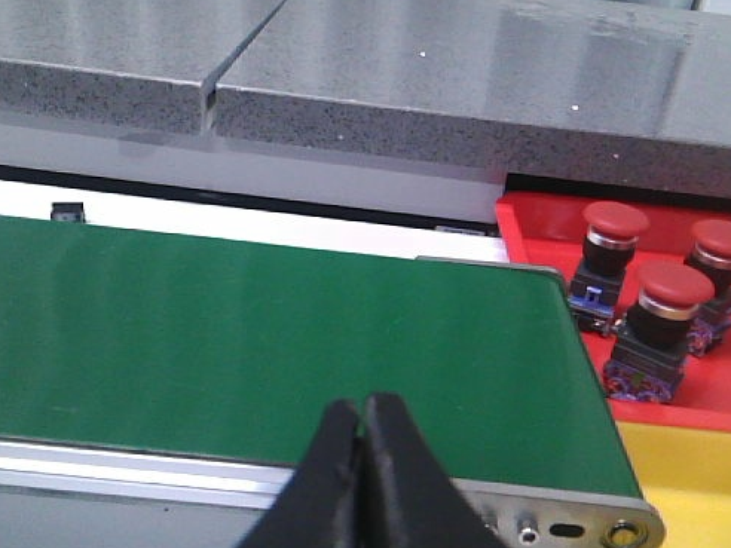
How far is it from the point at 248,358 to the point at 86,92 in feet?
1.007

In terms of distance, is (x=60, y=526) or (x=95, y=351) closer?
(x=60, y=526)

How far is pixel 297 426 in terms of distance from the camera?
26.4 centimetres

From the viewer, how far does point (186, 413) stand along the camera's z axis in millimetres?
264

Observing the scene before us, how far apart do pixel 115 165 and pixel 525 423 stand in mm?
399

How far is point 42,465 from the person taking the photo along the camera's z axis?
9.74 inches

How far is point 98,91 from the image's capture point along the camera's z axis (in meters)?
0.508

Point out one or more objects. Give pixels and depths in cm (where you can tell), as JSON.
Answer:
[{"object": "green conveyor belt", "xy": [217, 331], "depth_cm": 30.7}, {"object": "red tray", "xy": [531, 235]}, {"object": "yellow tray", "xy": [693, 487], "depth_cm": 34.9}]

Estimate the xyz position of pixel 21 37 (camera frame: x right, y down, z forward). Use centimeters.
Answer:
(-25.8, -17.8, 54.8)

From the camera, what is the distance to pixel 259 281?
34.4cm

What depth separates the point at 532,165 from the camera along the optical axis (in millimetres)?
521

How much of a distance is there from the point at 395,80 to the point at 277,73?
9.1 centimetres

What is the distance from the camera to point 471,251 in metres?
0.535

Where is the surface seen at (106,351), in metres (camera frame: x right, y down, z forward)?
(-0.102, 0.030, 0.289)

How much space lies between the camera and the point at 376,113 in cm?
50.8

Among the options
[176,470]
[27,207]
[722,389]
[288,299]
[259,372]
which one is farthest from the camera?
[27,207]

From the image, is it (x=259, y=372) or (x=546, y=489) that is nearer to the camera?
(x=546, y=489)

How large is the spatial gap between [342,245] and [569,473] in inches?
11.56
